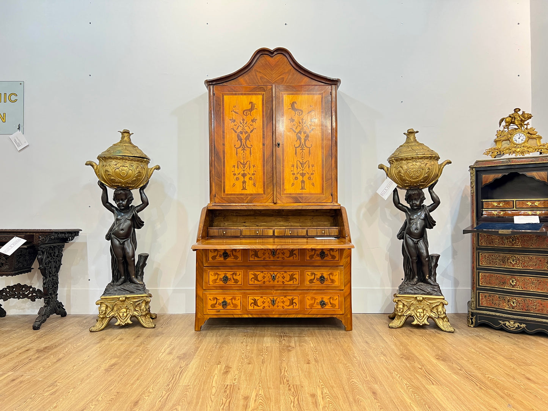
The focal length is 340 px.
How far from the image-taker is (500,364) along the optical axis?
213cm

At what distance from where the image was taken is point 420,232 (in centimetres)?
286

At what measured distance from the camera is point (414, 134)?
9.59 feet

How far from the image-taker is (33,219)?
11.0ft

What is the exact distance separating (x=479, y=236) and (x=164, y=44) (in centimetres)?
342

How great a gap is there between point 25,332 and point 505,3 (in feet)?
17.4

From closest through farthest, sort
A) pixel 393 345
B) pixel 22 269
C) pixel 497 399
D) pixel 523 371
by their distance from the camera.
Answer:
pixel 497 399 → pixel 523 371 → pixel 393 345 → pixel 22 269

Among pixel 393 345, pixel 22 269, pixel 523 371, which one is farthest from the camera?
pixel 22 269

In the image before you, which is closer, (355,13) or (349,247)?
(349,247)

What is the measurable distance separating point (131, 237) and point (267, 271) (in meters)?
1.22

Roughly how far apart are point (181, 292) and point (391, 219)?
2179 mm

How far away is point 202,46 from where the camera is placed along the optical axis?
3400mm

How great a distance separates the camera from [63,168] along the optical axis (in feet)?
11.0

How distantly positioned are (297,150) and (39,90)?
8.65ft

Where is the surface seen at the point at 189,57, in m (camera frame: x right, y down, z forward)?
(-0.84, -1.47, 3.40)

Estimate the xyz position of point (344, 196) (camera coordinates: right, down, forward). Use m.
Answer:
(0.69, -0.09, 3.37)

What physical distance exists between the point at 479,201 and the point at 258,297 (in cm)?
198

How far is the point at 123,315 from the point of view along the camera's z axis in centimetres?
286

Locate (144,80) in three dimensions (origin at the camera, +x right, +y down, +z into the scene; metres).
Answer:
(-1.29, -1.24, 3.40)

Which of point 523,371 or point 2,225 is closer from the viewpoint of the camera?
point 523,371

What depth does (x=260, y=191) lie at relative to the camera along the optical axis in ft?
9.61

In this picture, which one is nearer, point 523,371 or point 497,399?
point 497,399

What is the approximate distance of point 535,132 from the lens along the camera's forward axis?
2.79m
